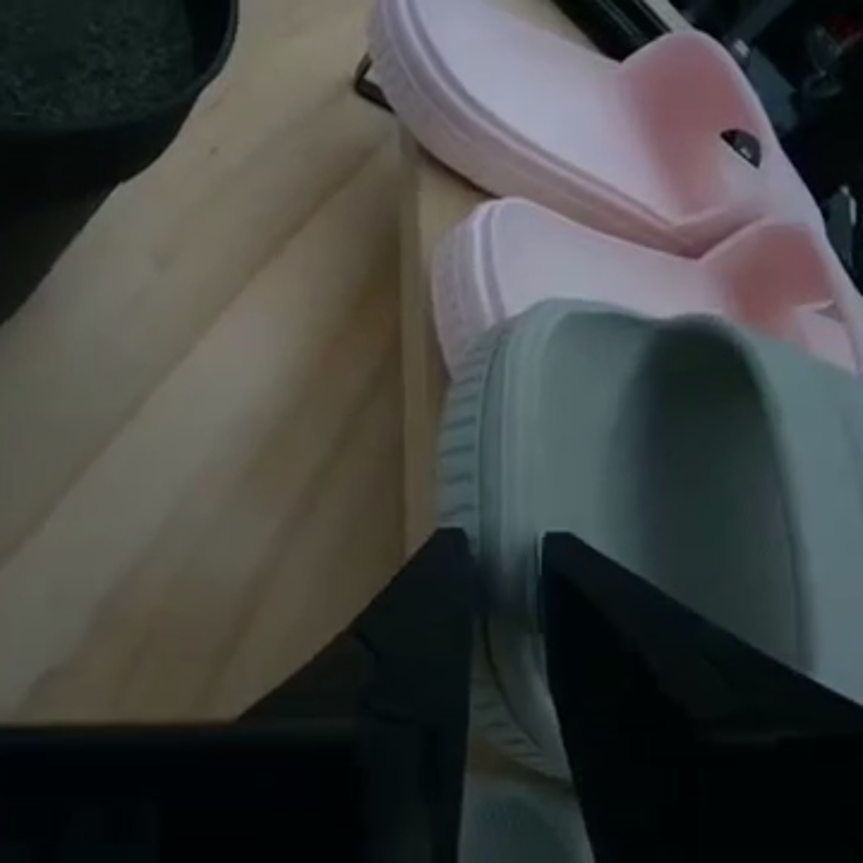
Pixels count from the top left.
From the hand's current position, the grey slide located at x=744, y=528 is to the right.
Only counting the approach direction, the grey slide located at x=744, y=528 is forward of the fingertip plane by 3 centimeters.
